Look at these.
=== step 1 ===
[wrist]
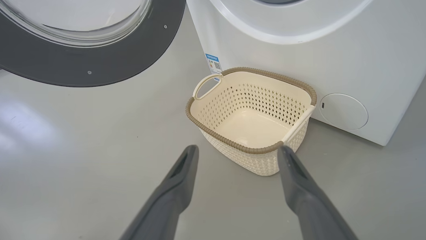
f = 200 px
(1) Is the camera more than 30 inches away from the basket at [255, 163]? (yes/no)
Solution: no
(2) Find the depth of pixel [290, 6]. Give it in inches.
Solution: about 13.9 inches
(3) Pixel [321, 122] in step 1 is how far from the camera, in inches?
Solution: about 18.6 inches
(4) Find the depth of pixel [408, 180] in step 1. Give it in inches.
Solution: about 12.8 inches
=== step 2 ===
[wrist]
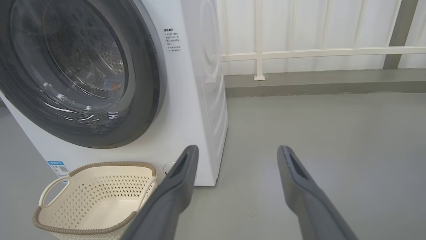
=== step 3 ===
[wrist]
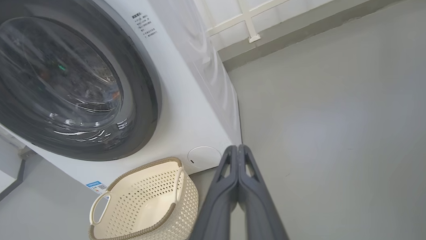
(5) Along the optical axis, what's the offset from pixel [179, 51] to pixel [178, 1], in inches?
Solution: about 3.4 inches
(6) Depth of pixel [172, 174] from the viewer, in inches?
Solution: about 23.9 inches
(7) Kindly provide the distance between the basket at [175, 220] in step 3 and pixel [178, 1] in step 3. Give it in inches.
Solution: about 20.7 inches
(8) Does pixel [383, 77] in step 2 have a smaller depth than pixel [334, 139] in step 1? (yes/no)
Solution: no
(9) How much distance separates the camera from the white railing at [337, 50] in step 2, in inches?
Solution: about 38.4 inches
